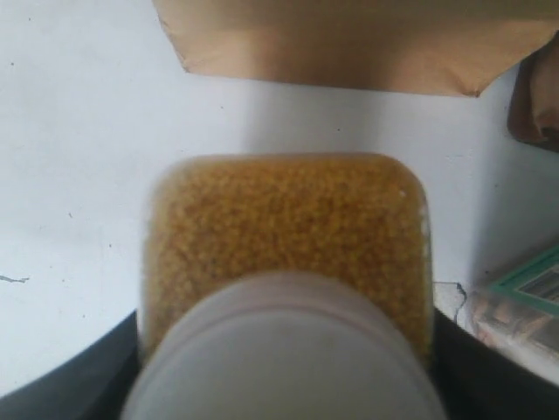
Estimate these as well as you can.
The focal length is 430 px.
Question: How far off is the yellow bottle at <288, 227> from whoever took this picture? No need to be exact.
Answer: 8 cm

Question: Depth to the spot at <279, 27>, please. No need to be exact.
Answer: 14 cm

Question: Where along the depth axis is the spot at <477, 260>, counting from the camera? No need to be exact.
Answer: 20 cm

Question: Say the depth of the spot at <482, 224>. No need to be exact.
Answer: 20 cm

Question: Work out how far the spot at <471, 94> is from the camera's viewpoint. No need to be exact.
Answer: 20 cm

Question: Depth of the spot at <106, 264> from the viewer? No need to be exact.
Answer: 21 cm

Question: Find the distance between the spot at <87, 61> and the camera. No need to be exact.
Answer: 22 cm

